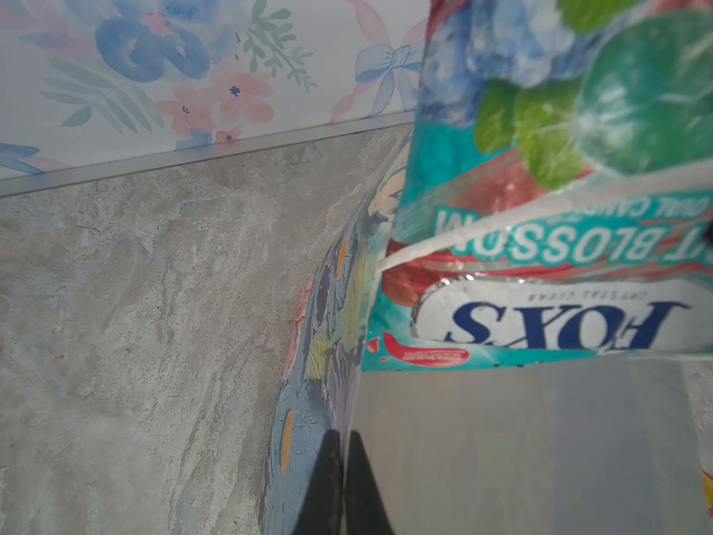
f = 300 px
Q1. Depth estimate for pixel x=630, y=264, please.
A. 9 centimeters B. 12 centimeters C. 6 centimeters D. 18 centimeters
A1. A

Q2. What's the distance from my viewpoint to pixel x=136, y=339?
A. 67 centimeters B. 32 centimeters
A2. B

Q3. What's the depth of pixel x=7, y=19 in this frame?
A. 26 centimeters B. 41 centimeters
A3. A

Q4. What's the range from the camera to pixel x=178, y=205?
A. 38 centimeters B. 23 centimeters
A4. A

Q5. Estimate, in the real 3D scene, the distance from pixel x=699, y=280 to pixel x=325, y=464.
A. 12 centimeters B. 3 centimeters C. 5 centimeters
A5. A

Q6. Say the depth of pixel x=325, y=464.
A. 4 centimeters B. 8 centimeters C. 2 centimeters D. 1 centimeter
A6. B

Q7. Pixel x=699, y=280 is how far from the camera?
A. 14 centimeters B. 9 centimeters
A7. B

